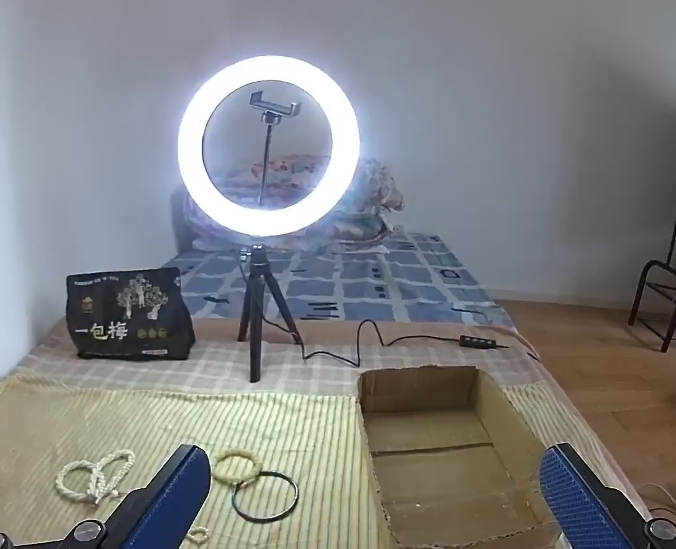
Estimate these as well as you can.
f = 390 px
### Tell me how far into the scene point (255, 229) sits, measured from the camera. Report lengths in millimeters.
~573 mm

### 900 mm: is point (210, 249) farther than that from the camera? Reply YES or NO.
YES

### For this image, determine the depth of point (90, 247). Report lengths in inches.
~32.9 in

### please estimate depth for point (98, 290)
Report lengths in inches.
~23.5 in

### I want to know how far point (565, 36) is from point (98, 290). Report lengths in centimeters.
~211.9 cm

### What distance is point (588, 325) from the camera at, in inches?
~63.4 in

